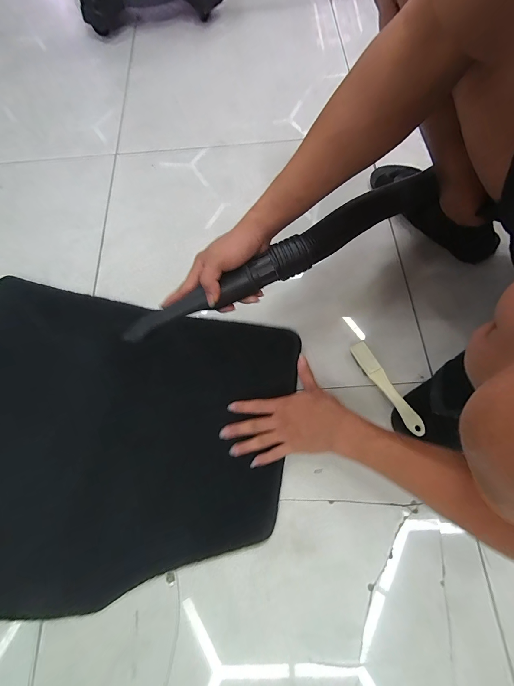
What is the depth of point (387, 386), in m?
0.46
